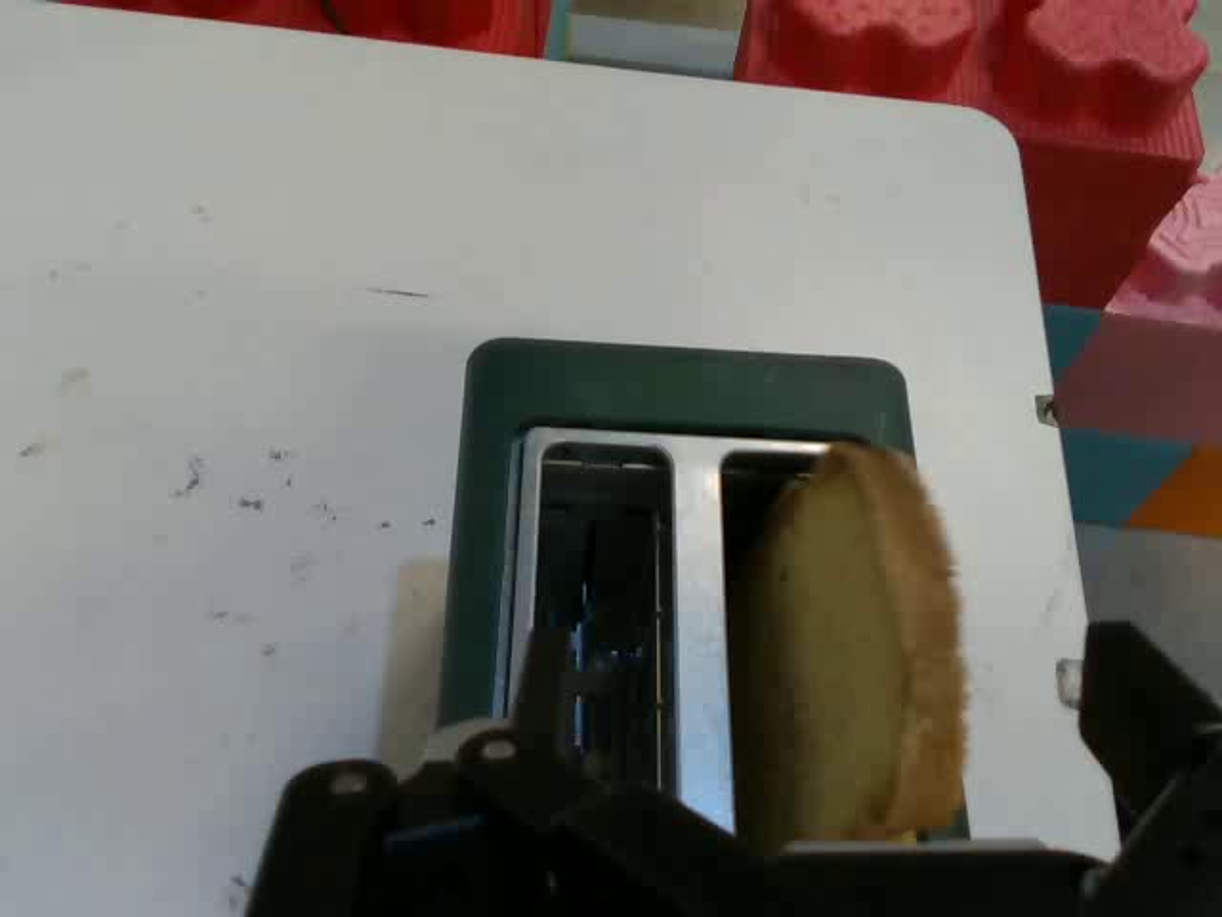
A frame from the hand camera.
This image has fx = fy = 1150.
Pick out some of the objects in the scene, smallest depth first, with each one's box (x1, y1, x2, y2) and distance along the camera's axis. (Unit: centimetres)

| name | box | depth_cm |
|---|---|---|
| bread slice | [729, 443, 966, 852] | 25.6 |
| pink toy block | [1001, 0, 1209, 130] | 72.3 |
| red toy block | [735, 0, 1207, 308] | 73.5 |
| pink toy block | [1107, 174, 1222, 331] | 86.3 |

